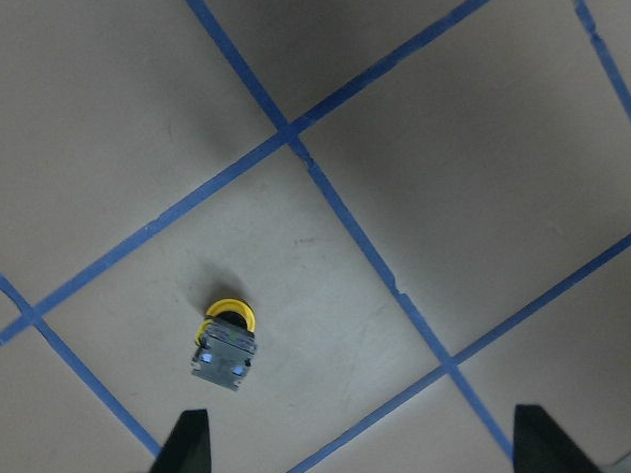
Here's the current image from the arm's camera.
What's the camera depth reading for the point at 448,315?
1: 0.423 metres
2: 0.263 metres
3: 0.164 metres
4: 0.678 metres
Answer: 1: 0.423 metres
camera to the point at 223,200 distance pls
1: 0.383 metres
2: 0.264 metres
3: 0.182 metres
Answer: 1: 0.383 metres
distance from camera to the point at 383,297?
1: 0.857 metres
2: 0.413 metres
Answer: 2: 0.413 metres
Estimate the camera's range to the point at 251,242.
1: 0.620 metres
2: 0.392 metres
Answer: 2: 0.392 metres
does the point at 530,252 sit further than 0.2 metres away from the lens
1: Yes
2: No
Answer: 1: Yes
Tell me if the point at 558,257 is nearer to the camera than 0.2 metres.
1: No
2: Yes
Answer: 1: No
